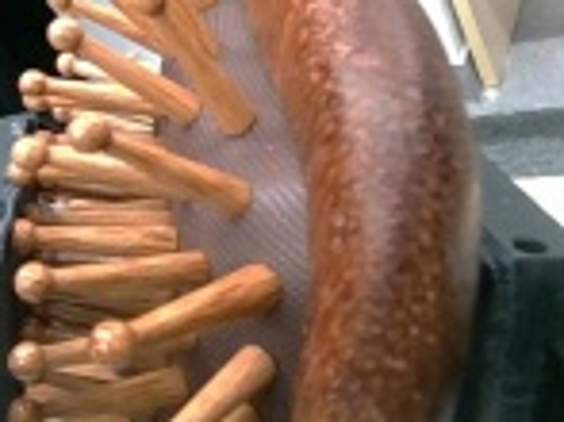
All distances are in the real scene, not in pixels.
point 362,5 to point 159,381 dist - 45 mm
point 228,374 camera range - 87 mm
point 539,101 z-depth - 1437 mm
Euclidean point 101,328–point 174,209 - 22 mm
viewer distance to point 362,5 - 81 mm
farther from camera (point 389,228 vs point 174,209) - Point 174,209
